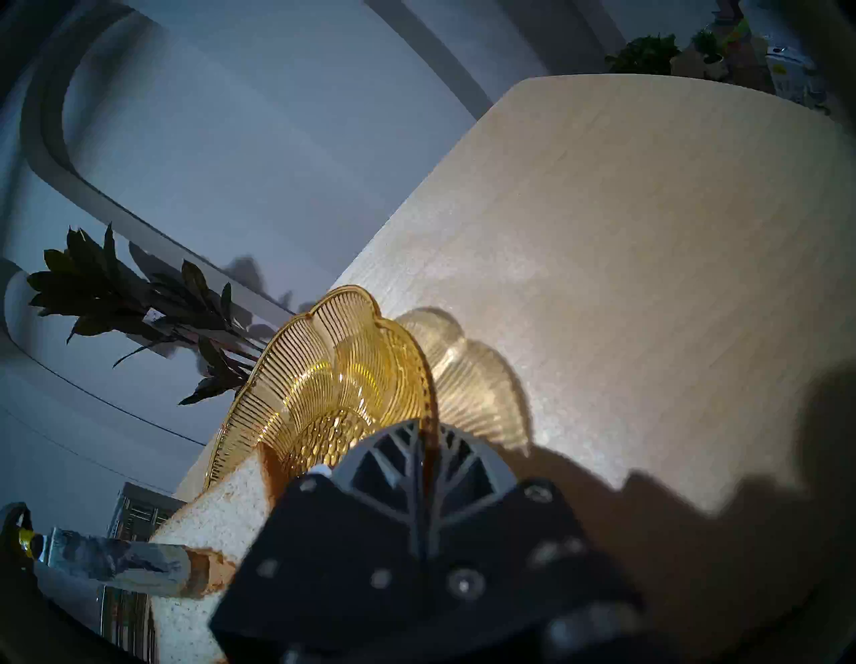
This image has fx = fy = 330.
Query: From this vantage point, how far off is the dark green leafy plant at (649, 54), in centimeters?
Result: 93.2
